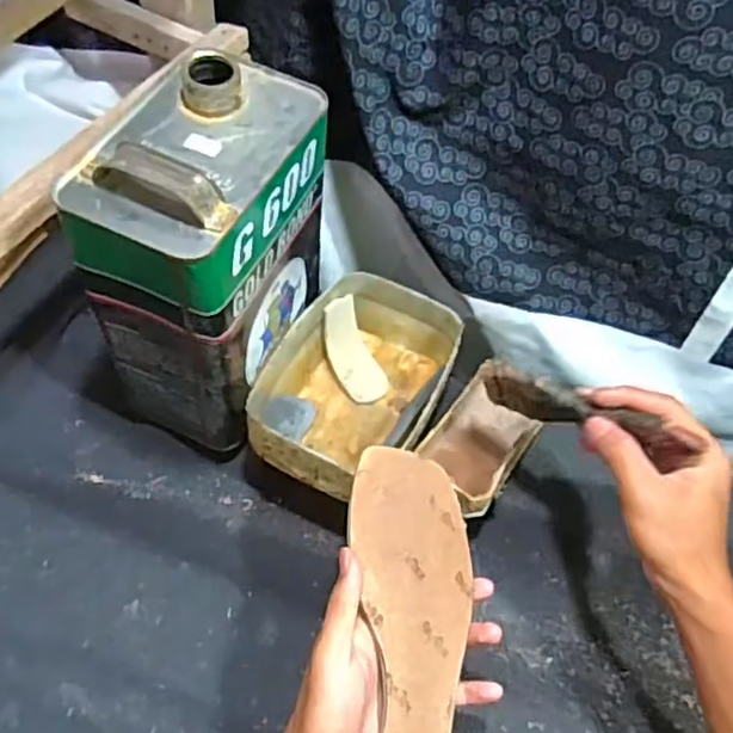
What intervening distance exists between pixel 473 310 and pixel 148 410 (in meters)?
0.351

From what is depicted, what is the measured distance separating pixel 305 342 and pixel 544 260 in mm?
274

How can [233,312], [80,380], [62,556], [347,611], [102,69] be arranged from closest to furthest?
[347,611] → [233,312] → [62,556] → [80,380] → [102,69]

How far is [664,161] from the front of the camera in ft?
2.009

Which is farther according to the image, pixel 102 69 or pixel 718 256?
pixel 102 69

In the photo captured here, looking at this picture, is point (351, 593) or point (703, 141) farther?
point (703, 141)

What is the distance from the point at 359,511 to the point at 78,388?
0.318m

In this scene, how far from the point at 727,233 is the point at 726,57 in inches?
6.20

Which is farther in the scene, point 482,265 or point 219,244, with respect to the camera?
point 482,265

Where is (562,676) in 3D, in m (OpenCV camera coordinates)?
(0.142, 0.224, 0.543)

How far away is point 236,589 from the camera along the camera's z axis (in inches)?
21.34

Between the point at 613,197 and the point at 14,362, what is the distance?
1.742 feet

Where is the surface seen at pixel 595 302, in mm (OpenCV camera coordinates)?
(232, -65, 761)

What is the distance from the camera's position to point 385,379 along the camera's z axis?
63.8 centimetres

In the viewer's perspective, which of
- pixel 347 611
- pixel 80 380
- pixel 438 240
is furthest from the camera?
pixel 438 240

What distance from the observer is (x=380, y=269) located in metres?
0.882

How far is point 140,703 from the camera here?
49.3cm

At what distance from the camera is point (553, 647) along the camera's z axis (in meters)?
0.559

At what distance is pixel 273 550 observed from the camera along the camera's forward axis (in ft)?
1.894

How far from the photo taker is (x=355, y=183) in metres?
0.817

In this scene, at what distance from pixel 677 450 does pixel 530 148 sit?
0.330 meters

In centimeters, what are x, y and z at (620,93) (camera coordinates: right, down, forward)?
(19.7, -21.2, 58.4)

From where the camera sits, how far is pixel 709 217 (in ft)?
2.081
